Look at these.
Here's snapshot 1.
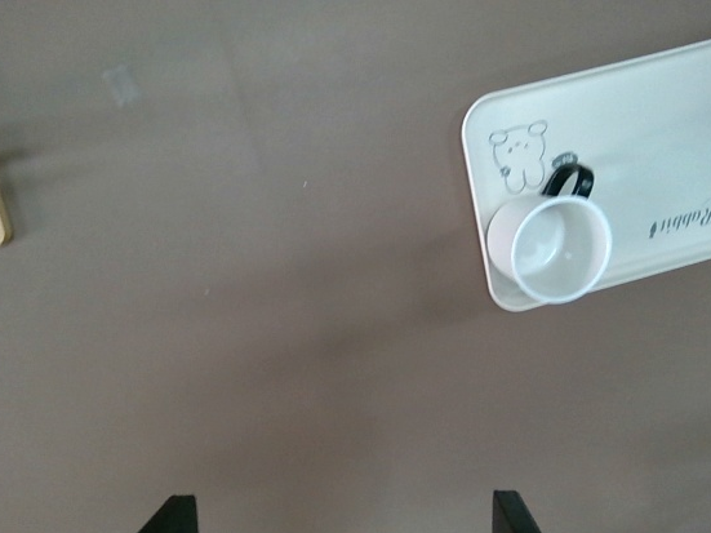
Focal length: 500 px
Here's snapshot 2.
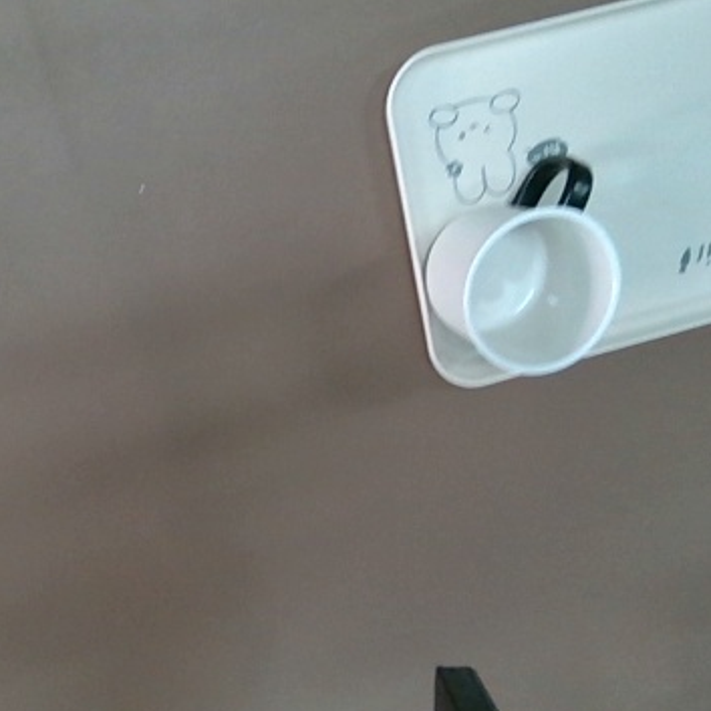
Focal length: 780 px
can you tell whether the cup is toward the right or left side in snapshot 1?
Right

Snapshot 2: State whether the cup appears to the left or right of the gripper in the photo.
Right

